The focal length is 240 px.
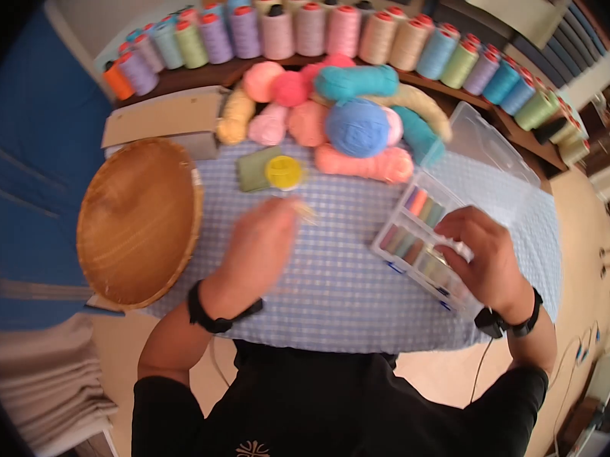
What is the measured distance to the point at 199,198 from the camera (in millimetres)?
316

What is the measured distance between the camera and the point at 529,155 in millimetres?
348

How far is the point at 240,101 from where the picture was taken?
0.372 meters

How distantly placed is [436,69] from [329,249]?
389 mm

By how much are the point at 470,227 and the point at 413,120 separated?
26.8 centimetres

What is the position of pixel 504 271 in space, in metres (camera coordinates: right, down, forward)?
(0.197, 0.041, 0.167)

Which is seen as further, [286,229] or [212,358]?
[212,358]

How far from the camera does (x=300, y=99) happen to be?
340 mm

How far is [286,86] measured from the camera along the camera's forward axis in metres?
0.318

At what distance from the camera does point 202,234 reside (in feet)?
1.221

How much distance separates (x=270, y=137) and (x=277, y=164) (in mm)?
51

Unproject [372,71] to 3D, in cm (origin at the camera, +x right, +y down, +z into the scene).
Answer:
(9.8, -24.1, 28.6)

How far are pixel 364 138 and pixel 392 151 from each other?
3.38 inches

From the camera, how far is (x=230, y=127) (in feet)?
1.205

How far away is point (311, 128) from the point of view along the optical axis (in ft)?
1.139

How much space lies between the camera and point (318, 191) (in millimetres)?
390

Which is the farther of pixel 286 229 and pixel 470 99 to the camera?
pixel 470 99

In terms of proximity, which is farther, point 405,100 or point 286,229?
point 405,100

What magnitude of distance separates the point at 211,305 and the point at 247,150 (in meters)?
0.286

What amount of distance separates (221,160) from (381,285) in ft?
1.173

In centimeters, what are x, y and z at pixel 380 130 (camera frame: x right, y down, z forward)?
(9.9, -13.3, 28.2)
